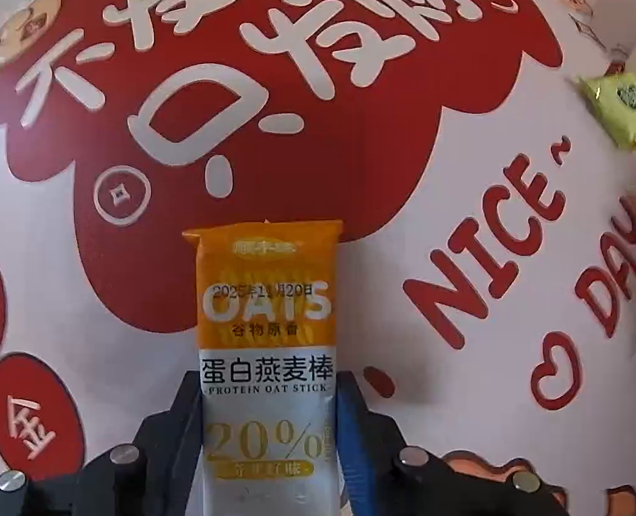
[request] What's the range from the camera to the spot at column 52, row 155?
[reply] Along the camera's viewing axis, the spot at column 52, row 155 is 146 millimeters out.
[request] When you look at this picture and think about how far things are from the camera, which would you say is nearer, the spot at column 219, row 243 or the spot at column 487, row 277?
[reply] Of the two, the spot at column 219, row 243 and the spot at column 487, row 277, the one nearest the camera is the spot at column 219, row 243.
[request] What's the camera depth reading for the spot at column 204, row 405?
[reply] The z-distance from the camera to the spot at column 204, row 405 is 101 millimeters.
